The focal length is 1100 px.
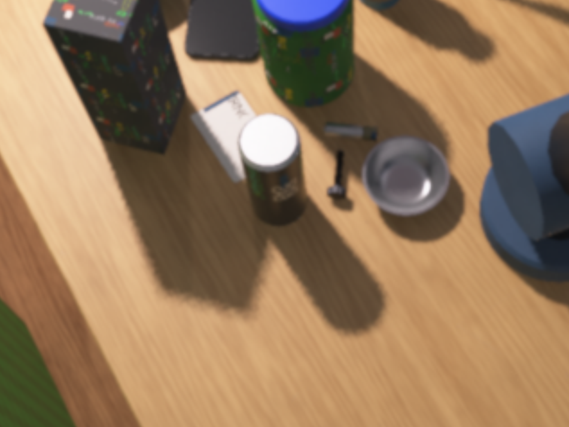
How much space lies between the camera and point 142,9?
35.37 inches

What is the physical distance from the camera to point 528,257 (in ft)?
3.159

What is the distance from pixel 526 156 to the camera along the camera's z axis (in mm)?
848

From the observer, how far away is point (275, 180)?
924mm

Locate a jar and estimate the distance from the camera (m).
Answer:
[306, 24], 0.932 m

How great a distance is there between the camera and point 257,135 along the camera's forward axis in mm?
914

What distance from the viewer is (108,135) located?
3.466ft

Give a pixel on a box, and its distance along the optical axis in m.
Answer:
(117,52), 0.887 m

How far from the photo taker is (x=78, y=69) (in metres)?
0.937

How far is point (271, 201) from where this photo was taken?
3.173ft
